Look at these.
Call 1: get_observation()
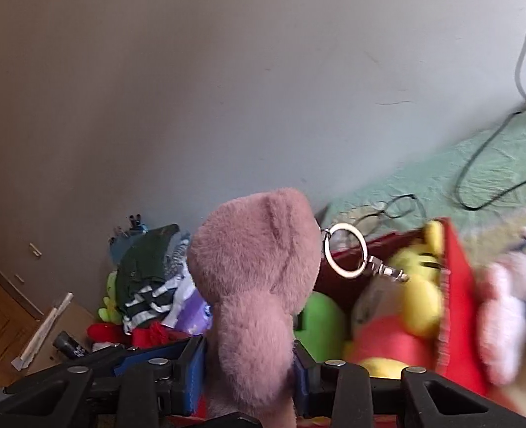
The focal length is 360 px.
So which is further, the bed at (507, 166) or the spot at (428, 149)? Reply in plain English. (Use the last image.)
I think the spot at (428, 149).
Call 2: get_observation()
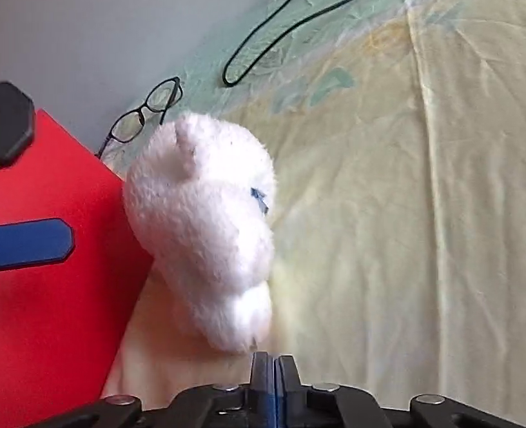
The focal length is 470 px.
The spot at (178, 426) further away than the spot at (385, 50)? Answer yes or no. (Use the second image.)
no
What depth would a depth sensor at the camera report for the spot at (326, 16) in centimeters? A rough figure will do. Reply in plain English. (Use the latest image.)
I'd say 42 cm.
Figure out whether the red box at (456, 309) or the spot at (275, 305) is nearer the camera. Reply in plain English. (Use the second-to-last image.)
The spot at (275, 305), I think.
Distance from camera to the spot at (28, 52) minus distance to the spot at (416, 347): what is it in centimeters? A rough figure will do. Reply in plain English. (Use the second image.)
My estimate is 63 cm.
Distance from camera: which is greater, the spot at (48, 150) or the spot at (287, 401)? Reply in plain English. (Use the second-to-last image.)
The spot at (48, 150) is deeper.
